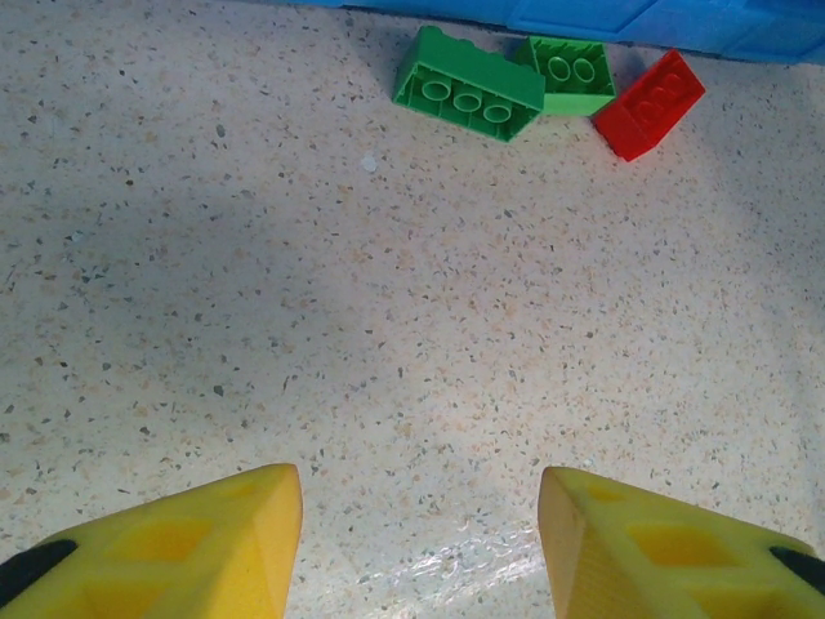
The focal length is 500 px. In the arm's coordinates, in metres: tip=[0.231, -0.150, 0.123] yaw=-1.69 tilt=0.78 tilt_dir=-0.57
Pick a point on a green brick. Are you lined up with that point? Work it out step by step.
Green brick: pixel (451, 80)
Going straight down, the gripper lands at: (307, 453)
Offset right in the picture ≈ 0.053 m
Offset up in the picture ≈ 0.163 m
Picture right, in the arm's axes = (cos(yaw), sin(yaw)) = (cos(-1.69), sin(-1.69)) = (-0.119, -0.993)
Picture up, in the arm's axes = (-sin(yaw), cos(yaw)) = (0.993, -0.119)
Move = offset right × picture right + offset up × picture up = 0.053 × (-0.119, -0.993) + 0.163 × (0.993, -0.119) = (0.156, -0.072) m
New position = tip + move = (0.231, -0.150) + (0.156, -0.072) = (0.387, -0.222) m
Length of the move = √(0.156² + (-0.072)²) = 0.172 m
Lined up (within 0.02 m)? 0.172 ≥ 0.02, so no
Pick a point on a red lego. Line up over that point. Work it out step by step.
Red lego: pixel (640, 116)
Going straight down, the gripper lands at: (307, 453)
Offset right in the picture ≈ 0.163 m
Offset up in the picture ≈ 0.171 m
Picture right, in the arm's axes = (cos(yaw), sin(yaw)) = (cos(-1.69), sin(-1.69)) = (-0.119, -0.993)
Picture up, in the arm's axes = (-sin(yaw), cos(yaw)) = (0.993, -0.119)
Move = offset right × picture right + offset up × picture up = 0.163 × (-0.119, -0.993) + 0.171 × (0.993, -0.119) = (0.150, -0.182) m
New position = tip + move = (0.231, -0.150) + (0.150, -0.182) = (0.381, -0.332) m
Length of the move = √(0.150² + (-0.182)²) = 0.236 m
Lined up before moving (within 0.02 m)? 0.236 ≥ 0.02, so no
